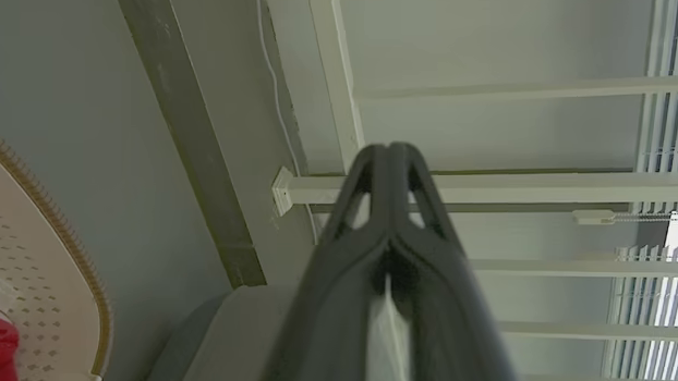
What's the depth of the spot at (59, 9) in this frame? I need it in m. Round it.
Maybe 0.60 m.
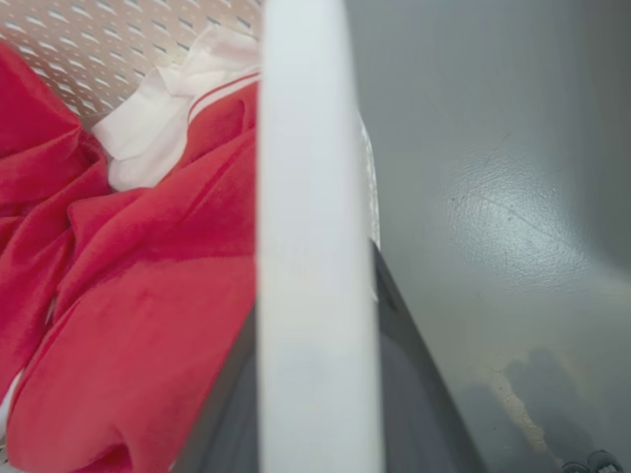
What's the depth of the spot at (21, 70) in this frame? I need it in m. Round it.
Maybe 0.18 m.
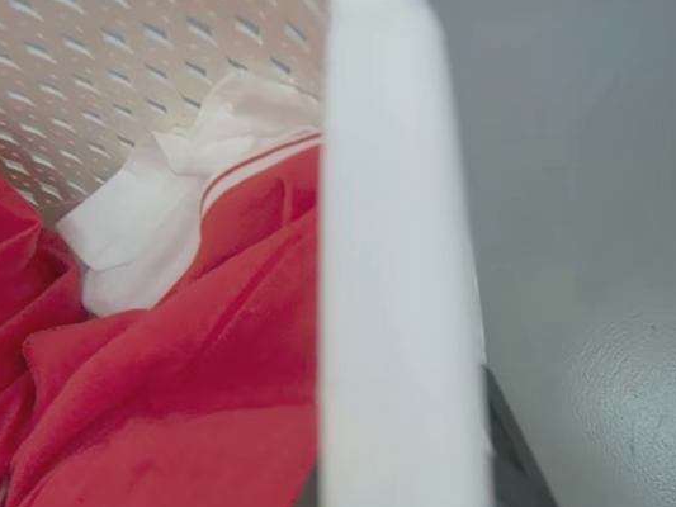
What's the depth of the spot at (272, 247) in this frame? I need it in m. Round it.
Maybe 0.17 m.
